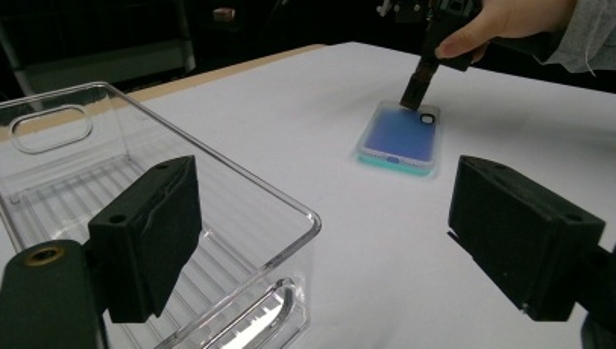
From the lens, the bin located at <58, 190> is about 10.8 inches away.
Straight-line distance, the surface at <360, 111> to the bin located at <58, 190>: 12.9 inches.
Between the case located at <399, 137> and the surface at <64, 72>, the greater distance from the camera belongs to the surface at <64, 72>.
Comparing how far the surface at <44, 185> and the surface at <589, 146> are from the camera, the nearer is the surface at <44, 185>.
From the lens, the surface at <6, 246> is about 8.8 inches away.
Between the surface at <360, 111> and the surface at <248, 279>, the object deeper in the scene is the surface at <360, 111>.
Between the surface at <6, 246> and the case located at <399, 137>, the distance is 13.8 inches.
